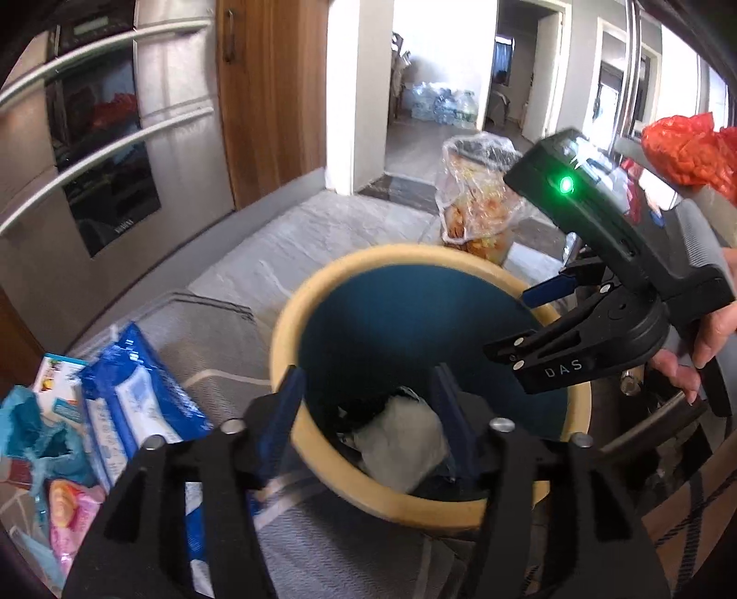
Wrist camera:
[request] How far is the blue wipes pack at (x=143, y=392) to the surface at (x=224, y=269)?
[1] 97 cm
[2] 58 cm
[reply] 2
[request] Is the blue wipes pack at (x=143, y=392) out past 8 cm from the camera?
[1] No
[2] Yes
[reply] 2
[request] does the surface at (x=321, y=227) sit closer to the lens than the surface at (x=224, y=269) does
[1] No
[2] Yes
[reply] 1
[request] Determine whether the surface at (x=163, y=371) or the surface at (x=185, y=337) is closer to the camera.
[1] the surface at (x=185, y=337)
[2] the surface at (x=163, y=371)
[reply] 2
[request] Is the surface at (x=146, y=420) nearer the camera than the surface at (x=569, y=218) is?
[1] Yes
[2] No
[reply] 2
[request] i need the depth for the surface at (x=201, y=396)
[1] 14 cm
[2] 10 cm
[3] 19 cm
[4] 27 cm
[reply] 3
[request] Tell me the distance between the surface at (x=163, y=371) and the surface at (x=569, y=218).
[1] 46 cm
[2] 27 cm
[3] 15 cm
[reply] 2
